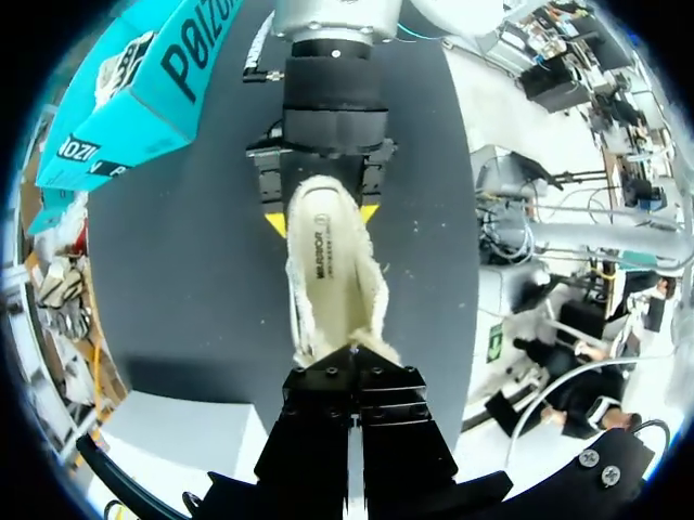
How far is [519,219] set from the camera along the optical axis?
842mm

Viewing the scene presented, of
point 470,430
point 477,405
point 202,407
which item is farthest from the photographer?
point 477,405

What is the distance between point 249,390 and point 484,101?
6.125 feet

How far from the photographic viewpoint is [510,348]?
1402mm

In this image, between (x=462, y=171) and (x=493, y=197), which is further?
(x=493, y=197)

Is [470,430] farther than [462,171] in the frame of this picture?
Yes

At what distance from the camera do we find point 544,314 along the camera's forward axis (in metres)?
1.453

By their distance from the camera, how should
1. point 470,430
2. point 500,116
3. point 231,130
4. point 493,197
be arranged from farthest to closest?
point 470,430 → point 500,116 → point 493,197 → point 231,130

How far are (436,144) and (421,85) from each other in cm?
11.3

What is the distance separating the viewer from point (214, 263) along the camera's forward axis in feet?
0.807

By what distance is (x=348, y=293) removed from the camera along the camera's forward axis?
0.824 ft

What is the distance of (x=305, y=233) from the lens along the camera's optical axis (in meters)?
0.240

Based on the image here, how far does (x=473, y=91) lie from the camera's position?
1052 mm

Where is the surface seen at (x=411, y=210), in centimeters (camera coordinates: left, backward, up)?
(-7.1, -29.1, 7.6)

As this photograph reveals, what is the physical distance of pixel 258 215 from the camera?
25.1 centimetres

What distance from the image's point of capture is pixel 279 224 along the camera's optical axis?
0.225 m

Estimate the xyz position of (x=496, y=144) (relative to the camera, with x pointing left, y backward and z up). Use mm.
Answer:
(-906, -1136, 812)

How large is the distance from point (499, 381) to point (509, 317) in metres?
0.587

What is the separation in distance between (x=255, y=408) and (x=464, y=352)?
35.6cm

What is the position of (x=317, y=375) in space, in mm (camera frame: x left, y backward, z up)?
(17, -89, -46)

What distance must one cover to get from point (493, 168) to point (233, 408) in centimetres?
114.3

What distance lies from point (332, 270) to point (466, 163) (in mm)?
263

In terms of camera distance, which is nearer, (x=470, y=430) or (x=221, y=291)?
(x=221, y=291)
